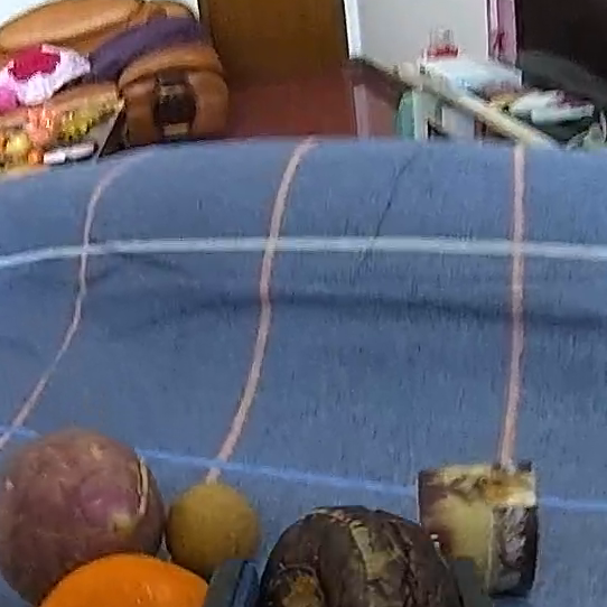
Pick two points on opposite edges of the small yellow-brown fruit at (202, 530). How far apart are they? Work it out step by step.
Physical size ≈ 2.5 cm
Edges: (168, 547), (253, 506)
Size in pixels = √((253 - 168)² + (547 - 506)²) = 94 px
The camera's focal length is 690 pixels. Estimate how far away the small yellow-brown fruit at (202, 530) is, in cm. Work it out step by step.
Depth = focal length · physical size / size in pixels = 690 · 2.5 / 94 = 18.4 cm
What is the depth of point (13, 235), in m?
0.302
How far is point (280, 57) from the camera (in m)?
3.874
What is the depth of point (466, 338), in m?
0.228
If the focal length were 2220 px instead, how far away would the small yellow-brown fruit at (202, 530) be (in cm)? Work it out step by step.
Depth = focal length · physical size / size in pixels = 2220 · 2.5 / 94 = 59.0 cm
